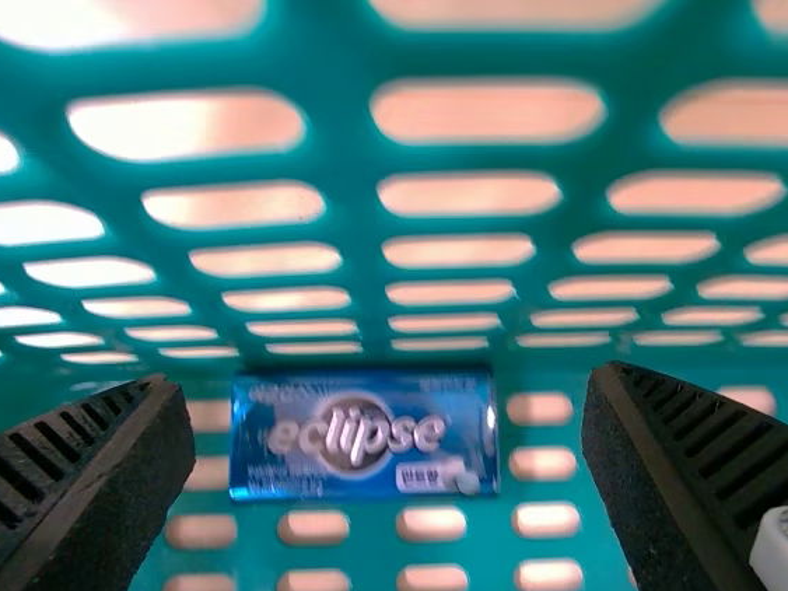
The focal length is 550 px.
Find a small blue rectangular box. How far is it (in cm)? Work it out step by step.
Location: (371, 433)
Endpoints: (232, 435), (496, 432)
Span in the image = √((496 − 232)² + (435 − 432)²) = 264 px
Actual span ≈ 7.5 cm
Depth = focal length × actual span ÷ span in the image = 550 × 7.5 ÷ 264 = 15.6 cm
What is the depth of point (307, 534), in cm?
17.2
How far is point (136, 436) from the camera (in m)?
0.091
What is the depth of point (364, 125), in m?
0.063
